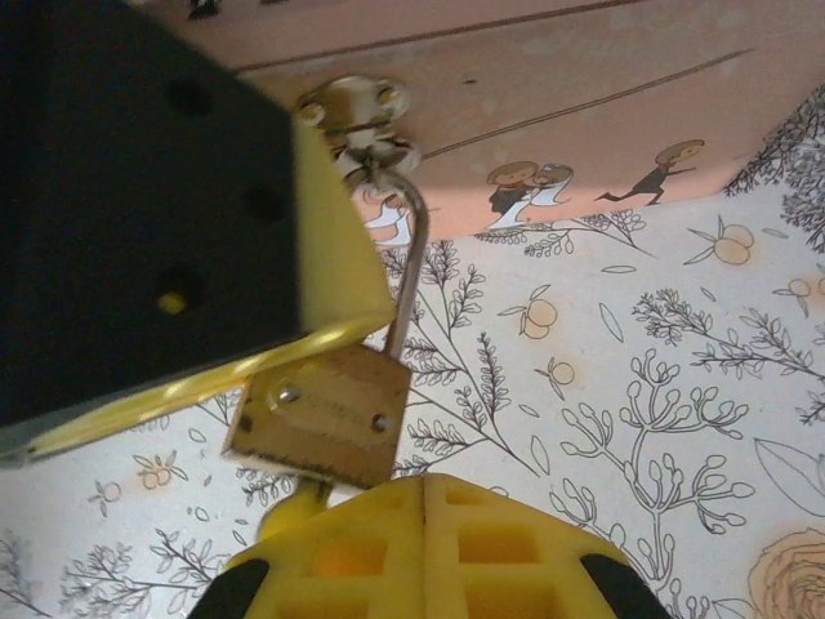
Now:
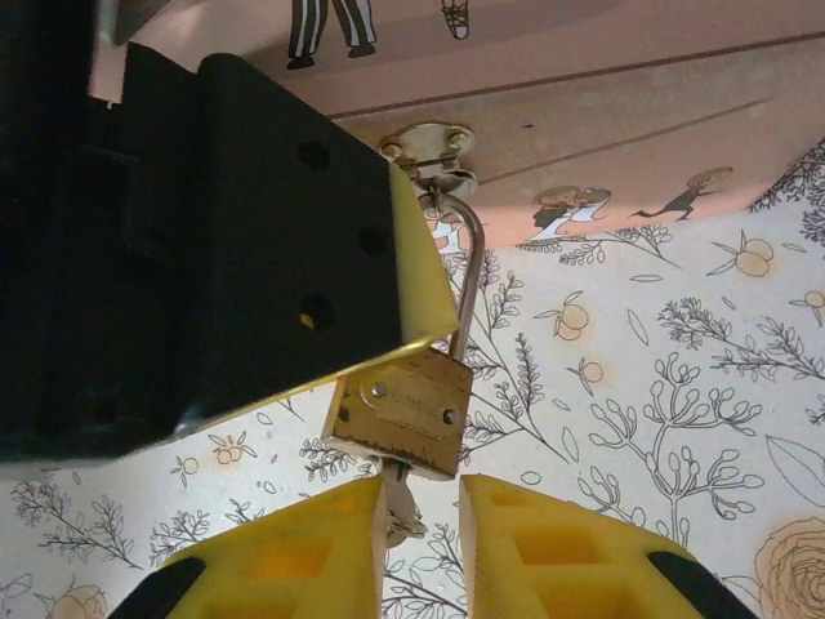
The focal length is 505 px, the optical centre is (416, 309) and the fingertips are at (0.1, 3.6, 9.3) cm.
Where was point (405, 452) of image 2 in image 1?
[322, 467]
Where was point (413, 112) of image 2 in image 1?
[333, 64]
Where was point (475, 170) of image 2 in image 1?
[415, 140]
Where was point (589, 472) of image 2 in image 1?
[562, 485]
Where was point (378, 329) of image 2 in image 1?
[268, 312]
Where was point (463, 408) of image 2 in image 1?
[398, 412]
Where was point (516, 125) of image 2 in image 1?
[455, 81]
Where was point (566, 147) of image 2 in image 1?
[517, 112]
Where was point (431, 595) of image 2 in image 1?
out of view
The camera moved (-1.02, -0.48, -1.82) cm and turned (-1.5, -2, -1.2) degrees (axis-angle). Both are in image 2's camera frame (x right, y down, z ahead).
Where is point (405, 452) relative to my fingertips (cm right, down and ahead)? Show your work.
In image 1: (322, 467)
Lens distortion: small
With the camera's turn undone = (322, 467) rotated by (1.5, 2, 1.2) degrees = (338, 450)
Disparity in x = 338 - 405 = -67 px
Pixels from centre = 338 - 416 = -78 px
Depth = (focal length * move right - pixels from centre * move ahead) / disparity = (505 * (-1.02) - (-78) * (-1.82)) / (-67) = (-515.1 - 141.96) / (-67) = -657.06 / (-67) = 9.8 cm
Right of the camera = (x - centre x) * depth / focal length = (405 - 416) * 9.8 / 505 = -0.2 cm
Down from the camera = (y - centre y) * depth / focal length = (452 - 309) * 9.8 / 505 = 2.8 cm
Offset = (right, down, depth) - fingertips = (-0.2, 2.8, 9.8) - (0.1, 3.6, 9.3) = (-0.3, -0.8, 0.5) cm
Between the fingers? maybe
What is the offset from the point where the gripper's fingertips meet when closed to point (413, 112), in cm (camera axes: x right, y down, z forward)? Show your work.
In image 1: (333, 64)
Lens distortion: small
With the camera's turn undone = (333, 64) rotated by (1.5, 2, 1.2) degrees = (355, 47)
Disparity in y = 47 - 112 = -65 px
Pixels from centre = 47 - 309 = -262 px
Depth = (focal length * move down - pixels from centre * move ahead) / disparity = (505 * (-0.48) - (-262) * (-1.82)) / (-65) = (-242.4 - 476.84) / (-65) = -719.24 / (-65) = 11.1 cm
Right of the camera = (x - centre x) * depth / focal length = (413 - 416) * 11.1 / 505 = -0.1 cm
Down from the camera = (y - centre y) * depth / focal length = (112 - 309) * 11.1 / 505 = -4.3 cm
Offset = (right, down, depth) - fingertips = (-0.1, -4.3, 11.1) - (0.1, 3.6, 9.3) = (-0.2, -7.9, 1.8) cm
Between the fingers? no
